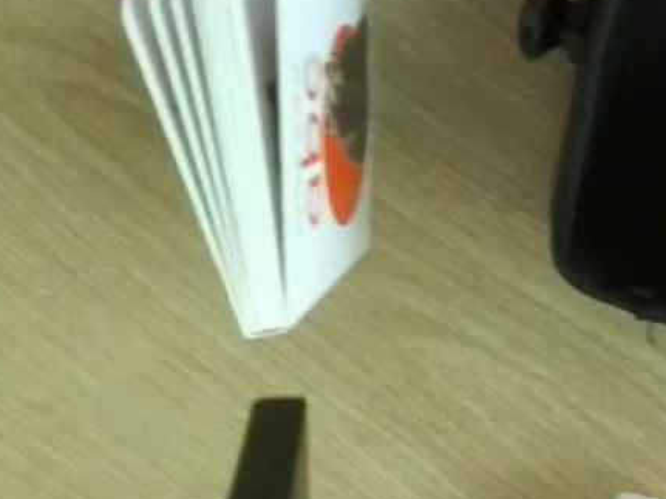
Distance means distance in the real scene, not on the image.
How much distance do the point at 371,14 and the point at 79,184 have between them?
121 mm

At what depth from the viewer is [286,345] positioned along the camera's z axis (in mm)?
403

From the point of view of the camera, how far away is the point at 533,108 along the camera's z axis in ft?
1.195

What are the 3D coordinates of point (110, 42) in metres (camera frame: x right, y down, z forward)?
(-0.074, -0.070, 0.393)

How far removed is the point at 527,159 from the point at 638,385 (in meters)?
0.085

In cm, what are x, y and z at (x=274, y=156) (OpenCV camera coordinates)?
(-1.4, -2.3, 28.6)

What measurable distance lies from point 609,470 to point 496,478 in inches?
1.56

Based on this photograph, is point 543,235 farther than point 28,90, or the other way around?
point 28,90

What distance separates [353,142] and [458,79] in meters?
0.046

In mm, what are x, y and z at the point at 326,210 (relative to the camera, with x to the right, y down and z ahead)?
(-1, -11, 320)

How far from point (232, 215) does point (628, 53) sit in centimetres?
14.0

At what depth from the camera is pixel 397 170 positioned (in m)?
0.380

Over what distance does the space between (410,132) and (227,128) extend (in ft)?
0.359

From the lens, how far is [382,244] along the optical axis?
387mm

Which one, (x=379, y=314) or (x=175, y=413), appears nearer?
(x=379, y=314)

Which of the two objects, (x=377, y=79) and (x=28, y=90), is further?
(x=28, y=90)

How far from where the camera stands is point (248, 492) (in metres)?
0.131

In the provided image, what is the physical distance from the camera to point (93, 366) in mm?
423

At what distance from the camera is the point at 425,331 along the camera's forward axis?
39.0cm

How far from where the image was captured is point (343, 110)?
336 millimetres

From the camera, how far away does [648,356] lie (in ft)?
1.224
